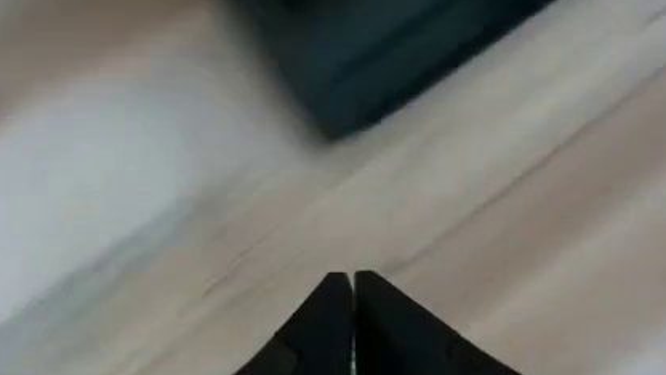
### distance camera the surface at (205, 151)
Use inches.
6.2

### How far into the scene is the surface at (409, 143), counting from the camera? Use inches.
6.9

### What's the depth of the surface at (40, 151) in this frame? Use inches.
5.7

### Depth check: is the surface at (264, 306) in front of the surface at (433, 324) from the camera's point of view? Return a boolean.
false

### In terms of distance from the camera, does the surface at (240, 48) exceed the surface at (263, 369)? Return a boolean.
true

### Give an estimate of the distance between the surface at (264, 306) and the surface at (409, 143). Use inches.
2.8

